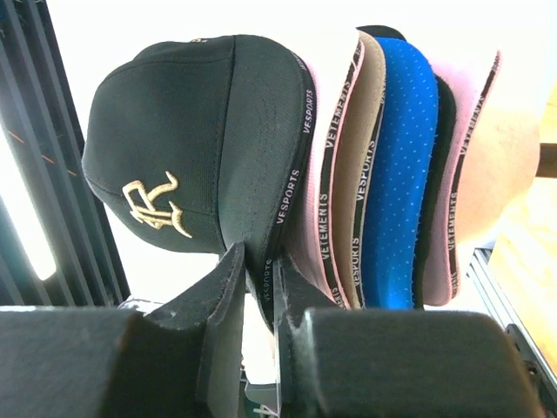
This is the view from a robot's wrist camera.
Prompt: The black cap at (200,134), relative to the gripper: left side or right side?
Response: Hmm, left.

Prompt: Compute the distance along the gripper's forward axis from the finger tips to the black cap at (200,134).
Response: It's 6.1 cm.

